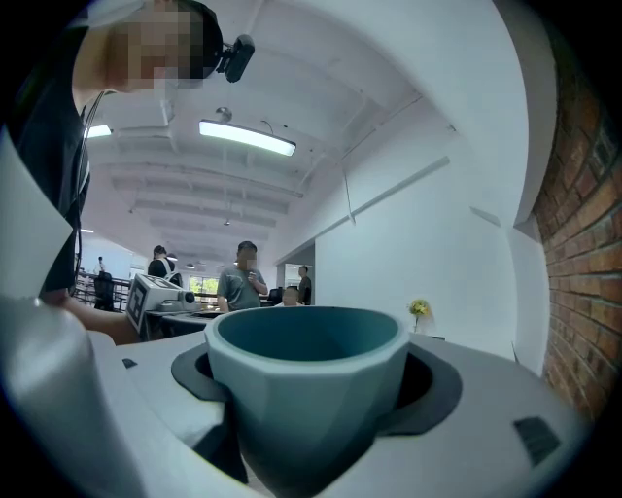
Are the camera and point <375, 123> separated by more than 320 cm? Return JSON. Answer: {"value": false}
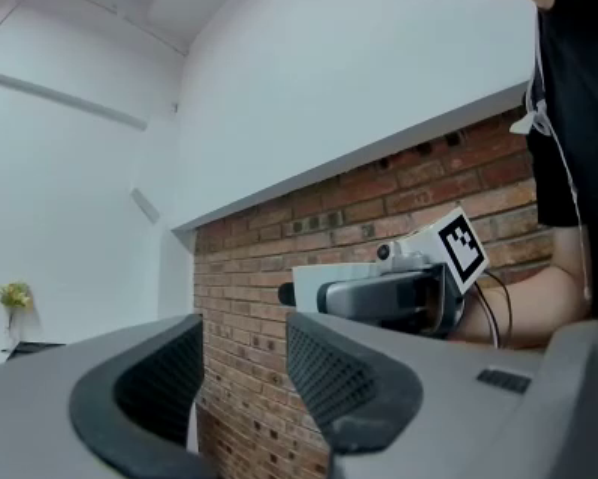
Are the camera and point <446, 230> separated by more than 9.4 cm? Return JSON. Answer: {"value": true}
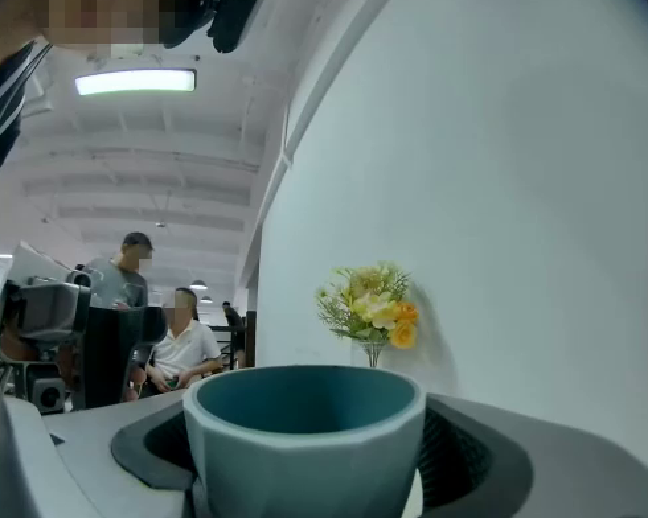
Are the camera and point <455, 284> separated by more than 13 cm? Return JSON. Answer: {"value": true}
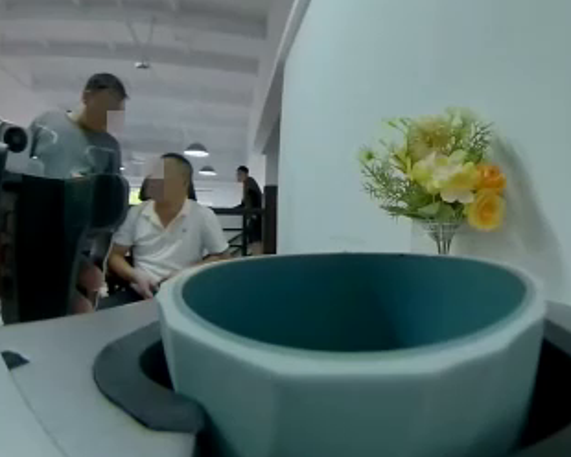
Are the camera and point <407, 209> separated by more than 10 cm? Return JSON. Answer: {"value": true}
